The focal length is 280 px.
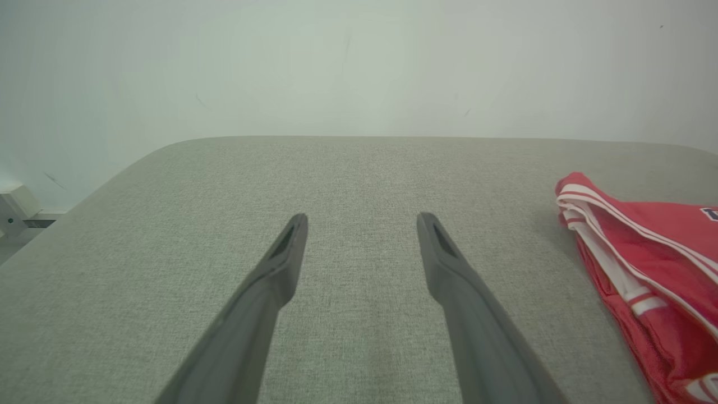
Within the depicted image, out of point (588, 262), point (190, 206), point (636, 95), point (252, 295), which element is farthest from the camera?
point (636, 95)

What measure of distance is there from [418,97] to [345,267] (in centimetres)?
50.5

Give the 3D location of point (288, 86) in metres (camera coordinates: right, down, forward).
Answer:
(-0.150, -0.272, 0.573)

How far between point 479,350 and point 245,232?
23.0 centimetres

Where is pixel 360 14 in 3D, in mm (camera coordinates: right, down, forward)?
(3, -381, 508)

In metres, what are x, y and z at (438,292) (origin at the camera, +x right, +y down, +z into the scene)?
(0.025, 0.024, 0.084)

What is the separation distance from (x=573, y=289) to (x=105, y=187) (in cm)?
52.1

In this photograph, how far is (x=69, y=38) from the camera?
493mm

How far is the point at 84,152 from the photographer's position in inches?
24.32

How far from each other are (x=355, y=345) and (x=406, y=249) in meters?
0.09

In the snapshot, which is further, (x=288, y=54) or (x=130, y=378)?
(x=288, y=54)

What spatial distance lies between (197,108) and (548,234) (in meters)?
0.68

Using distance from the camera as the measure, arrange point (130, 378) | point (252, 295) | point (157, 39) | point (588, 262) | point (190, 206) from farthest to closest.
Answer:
1. point (157, 39)
2. point (190, 206)
3. point (588, 262)
4. point (130, 378)
5. point (252, 295)

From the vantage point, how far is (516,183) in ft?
1.04

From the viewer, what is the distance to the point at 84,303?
7.66 inches

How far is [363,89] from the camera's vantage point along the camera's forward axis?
0.58m

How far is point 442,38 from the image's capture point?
53.5 centimetres

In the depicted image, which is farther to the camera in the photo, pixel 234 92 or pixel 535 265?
pixel 234 92

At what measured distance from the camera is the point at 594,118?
63.1cm

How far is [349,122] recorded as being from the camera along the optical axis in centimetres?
62.2

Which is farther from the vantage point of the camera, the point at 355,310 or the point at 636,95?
the point at 636,95

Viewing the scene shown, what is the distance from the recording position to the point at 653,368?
0.16 m

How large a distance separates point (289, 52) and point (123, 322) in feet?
1.76
